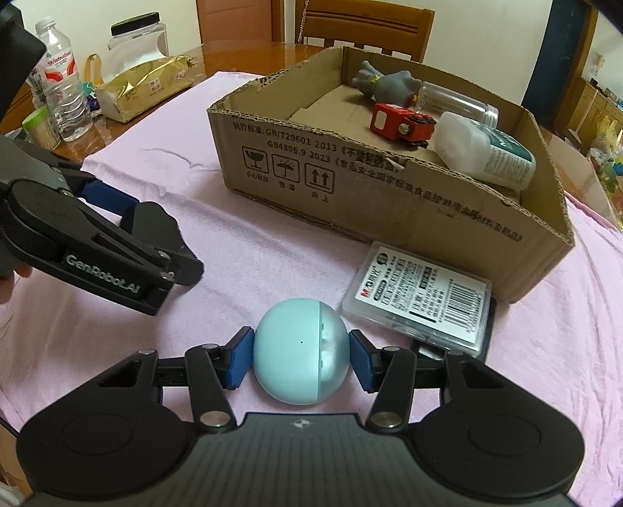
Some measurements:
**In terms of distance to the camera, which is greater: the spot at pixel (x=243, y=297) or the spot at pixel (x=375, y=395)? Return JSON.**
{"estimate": "spot at pixel (x=243, y=297)"}

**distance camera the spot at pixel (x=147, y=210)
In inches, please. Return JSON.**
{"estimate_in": 8.0}

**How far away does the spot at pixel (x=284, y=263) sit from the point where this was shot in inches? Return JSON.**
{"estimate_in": 7.8}

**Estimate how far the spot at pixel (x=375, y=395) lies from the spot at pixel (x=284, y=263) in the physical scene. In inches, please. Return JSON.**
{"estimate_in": 4.1}

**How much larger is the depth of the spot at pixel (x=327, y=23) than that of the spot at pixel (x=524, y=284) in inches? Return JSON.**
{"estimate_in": 18.0}

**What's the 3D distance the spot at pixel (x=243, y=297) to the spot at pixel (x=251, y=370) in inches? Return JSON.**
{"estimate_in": 1.9}

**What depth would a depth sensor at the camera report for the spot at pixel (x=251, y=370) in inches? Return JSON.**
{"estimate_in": 6.2}

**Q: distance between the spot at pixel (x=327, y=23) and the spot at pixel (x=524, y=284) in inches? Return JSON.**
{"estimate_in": 33.2}

